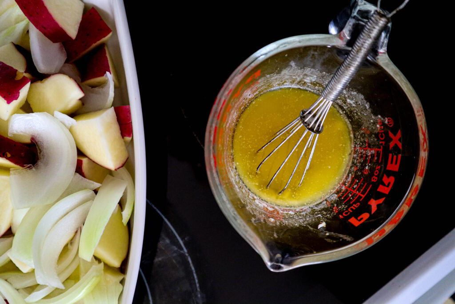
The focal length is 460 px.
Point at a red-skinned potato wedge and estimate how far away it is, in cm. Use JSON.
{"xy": [100, 138], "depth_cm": 23.6}
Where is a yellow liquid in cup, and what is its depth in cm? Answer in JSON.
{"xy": [266, 129], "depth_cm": 25.8}
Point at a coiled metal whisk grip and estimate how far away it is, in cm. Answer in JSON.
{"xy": [356, 56], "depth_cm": 19.0}
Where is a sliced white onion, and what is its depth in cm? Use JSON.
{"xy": [47, 163], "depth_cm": 24.5}
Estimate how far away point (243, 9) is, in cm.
27.2
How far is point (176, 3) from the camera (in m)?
0.274
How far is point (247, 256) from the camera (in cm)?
28.7
